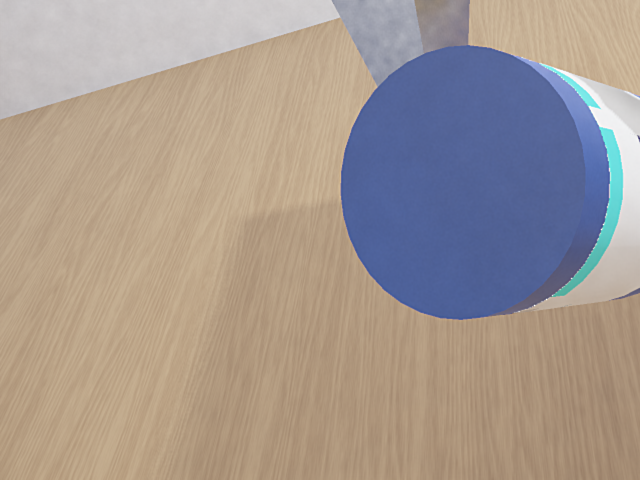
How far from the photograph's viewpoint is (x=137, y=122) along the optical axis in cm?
331.5

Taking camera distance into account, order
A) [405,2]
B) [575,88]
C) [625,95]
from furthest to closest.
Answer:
[405,2] > [625,95] > [575,88]

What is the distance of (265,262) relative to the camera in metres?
2.41

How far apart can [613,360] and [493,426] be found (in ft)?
0.79

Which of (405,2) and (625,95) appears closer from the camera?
(625,95)

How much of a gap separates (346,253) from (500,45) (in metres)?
1.00

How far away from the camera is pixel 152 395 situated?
6.930ft

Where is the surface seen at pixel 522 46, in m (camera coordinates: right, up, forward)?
(0.557, 0.533, 2.993)

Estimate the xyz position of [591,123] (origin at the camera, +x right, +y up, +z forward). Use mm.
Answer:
(61, 26, 246)

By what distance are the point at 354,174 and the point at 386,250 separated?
2.1 centimetres

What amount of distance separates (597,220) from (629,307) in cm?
176.1

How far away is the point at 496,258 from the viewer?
248 mm

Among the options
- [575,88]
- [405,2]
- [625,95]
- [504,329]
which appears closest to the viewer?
[575,88]

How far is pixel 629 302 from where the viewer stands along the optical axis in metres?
1.94

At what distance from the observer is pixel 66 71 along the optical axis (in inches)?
142.30

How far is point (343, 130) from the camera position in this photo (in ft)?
9.40

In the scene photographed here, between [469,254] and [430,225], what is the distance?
1.2cm

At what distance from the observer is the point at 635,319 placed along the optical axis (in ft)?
6.24

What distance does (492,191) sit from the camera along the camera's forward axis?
0.814 feet

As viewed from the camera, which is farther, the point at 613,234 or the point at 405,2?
the point at 405,2

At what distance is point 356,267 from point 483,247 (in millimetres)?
2043

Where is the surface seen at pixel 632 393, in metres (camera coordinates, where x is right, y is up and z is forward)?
(0.503, -0.247, 1.751)
